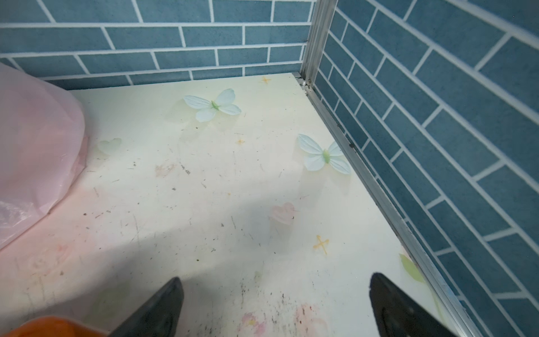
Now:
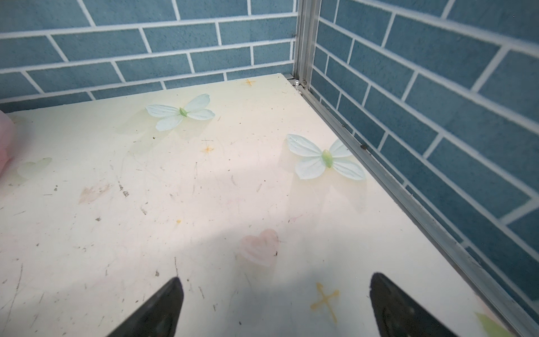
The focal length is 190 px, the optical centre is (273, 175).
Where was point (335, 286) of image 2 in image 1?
[327, 237]
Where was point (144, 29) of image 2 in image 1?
[182, 28]
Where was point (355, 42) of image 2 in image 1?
[355, 65]
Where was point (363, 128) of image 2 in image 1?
[352, 131]
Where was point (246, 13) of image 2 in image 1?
[269, 20]
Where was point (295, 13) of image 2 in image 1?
[309, 22]
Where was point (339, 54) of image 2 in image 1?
[341, 68]
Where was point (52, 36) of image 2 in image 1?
[105, 28]
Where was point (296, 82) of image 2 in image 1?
[303, 82]
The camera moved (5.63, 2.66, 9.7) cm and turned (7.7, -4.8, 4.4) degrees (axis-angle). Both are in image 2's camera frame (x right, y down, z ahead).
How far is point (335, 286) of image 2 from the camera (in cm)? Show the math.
Match in image 1: (327, 237)
Lens distortion: small, but non-square pixels can throw off triangulation
Depth ~ 15.8 cm
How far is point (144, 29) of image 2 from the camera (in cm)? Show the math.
Match in image 1: (182, 28)
Lens distortion: small, but non-square pixels can throw off triangulation
Depth ~ 32.1 cm
